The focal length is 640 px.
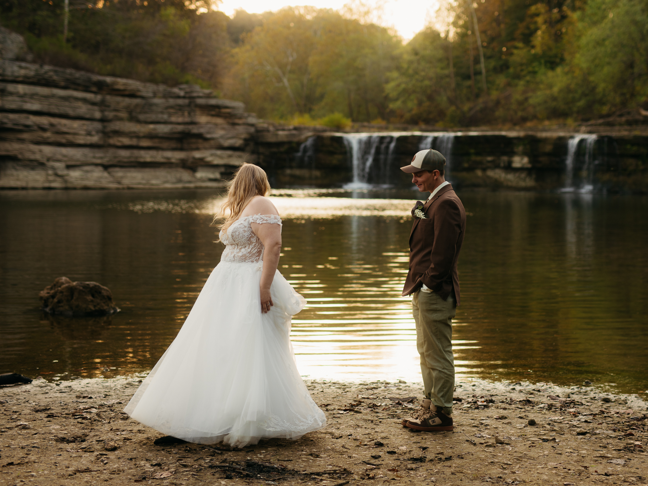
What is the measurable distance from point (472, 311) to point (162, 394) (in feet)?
19.3

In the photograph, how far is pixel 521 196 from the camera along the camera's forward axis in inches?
1369

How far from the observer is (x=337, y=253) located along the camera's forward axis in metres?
14.3

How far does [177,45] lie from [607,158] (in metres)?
33.4

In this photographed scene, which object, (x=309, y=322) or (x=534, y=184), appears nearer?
(x=309, y=322)

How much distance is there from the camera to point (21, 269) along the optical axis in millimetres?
11960

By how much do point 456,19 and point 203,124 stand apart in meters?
36.4

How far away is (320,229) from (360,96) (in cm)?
5744

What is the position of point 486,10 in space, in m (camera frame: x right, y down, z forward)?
(17.56, -25.08, 68.46)

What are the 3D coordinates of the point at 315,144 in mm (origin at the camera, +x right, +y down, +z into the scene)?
(-561, -6669, 42855)

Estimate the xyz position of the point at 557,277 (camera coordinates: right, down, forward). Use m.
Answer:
(4.28, 0.63, 11.58)

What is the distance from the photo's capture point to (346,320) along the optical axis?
8325 millimetres

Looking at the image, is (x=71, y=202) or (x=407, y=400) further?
(x=71, y=202)

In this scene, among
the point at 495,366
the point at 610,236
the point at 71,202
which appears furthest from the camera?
the point at 71,202

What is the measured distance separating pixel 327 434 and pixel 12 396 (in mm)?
2627

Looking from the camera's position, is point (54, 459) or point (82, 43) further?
point (82, 43)

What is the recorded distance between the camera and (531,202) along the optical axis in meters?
29.7

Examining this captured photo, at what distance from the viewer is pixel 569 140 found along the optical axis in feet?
126

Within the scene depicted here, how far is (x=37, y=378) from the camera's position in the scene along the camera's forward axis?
230 inches

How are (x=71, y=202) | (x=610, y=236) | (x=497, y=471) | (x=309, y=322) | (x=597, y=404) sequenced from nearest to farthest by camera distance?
(x=497, y=471)
(x=597, y=404)
(x=309, y=322)
(x=610, y=236)
(x=71, y=202)

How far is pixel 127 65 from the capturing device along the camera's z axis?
145 feet

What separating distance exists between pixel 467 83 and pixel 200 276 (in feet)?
193

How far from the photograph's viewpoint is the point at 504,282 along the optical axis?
11.2 metres
